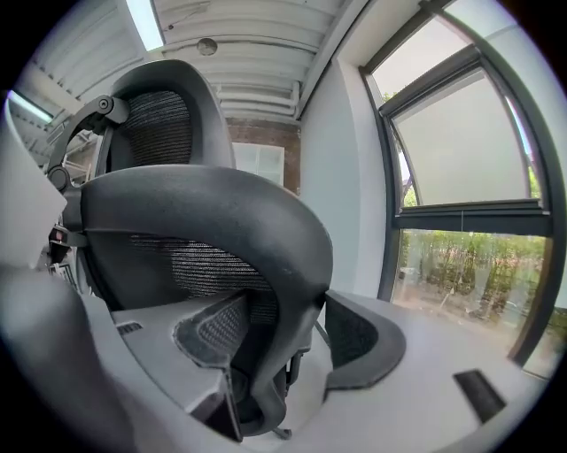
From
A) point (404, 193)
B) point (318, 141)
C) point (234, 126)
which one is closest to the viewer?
point (404, 193)

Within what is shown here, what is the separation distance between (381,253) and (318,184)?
0.85 m

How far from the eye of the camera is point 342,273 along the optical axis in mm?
883

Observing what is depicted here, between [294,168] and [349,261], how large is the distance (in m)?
1.47

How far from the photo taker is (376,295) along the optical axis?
31.03 inches

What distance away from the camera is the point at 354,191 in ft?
2.59

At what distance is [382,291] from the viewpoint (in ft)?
2.50

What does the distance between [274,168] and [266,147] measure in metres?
0.27

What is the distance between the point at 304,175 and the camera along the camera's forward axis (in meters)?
1.66

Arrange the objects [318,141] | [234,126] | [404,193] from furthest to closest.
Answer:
[234,126] → [318,141] → [404,193]

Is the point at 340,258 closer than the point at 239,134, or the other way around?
the point at 340,258

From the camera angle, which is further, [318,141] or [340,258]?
[318,141]

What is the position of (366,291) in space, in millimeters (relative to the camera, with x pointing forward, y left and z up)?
(762, -540, -450)

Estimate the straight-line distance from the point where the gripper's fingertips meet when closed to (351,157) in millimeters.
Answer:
979

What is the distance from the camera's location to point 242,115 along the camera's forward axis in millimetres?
1536

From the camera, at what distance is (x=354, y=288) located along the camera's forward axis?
0.74m

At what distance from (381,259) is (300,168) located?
152.9cm

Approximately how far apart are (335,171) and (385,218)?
53.1 cm

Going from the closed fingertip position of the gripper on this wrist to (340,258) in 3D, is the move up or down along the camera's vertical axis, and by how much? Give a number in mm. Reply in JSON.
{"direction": "down", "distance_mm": 196}

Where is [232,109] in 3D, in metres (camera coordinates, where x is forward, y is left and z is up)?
(1.410, 0.721, 1.570)

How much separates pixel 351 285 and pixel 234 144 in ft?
5.68

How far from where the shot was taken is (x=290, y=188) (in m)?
1.80

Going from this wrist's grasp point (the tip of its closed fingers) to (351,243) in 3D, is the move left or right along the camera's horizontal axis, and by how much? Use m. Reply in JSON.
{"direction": "right", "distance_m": 0.431}

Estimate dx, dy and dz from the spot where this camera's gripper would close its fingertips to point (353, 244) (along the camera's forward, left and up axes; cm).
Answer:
(68.0, -43.8, -7.4)

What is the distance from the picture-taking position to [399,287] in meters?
0.76

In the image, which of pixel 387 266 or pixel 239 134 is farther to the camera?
pixel 239 134

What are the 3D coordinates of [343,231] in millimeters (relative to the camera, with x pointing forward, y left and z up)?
(902, -408, -48)
